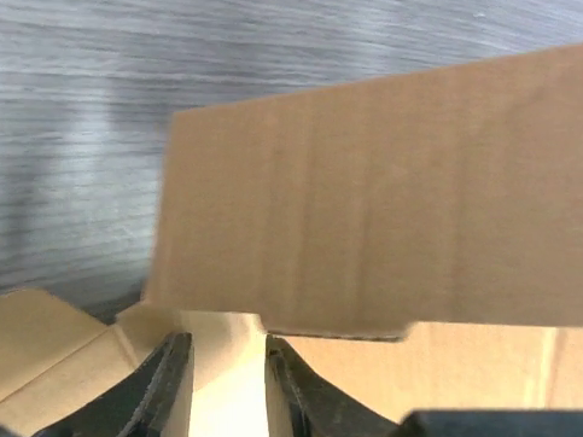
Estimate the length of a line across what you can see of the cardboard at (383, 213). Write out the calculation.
Physical span ≈ 5.1 cm
Endpoints: (378, 78), (388, 336)
Span in the image = √((388 - 378)² + (336 - 78)²) = 258 px
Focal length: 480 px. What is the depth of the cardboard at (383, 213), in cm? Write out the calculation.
Distance = focal length · physical span / span in the image = 480 · 5.1 / 258 = 9.5 cm
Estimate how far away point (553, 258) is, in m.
0.08
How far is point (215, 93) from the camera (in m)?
0.15
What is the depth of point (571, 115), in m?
0.08
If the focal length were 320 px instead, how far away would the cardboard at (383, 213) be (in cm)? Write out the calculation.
Distance = focal length · physical span / span in the image = 320 · 5.1 / 258 = 6.3 cm
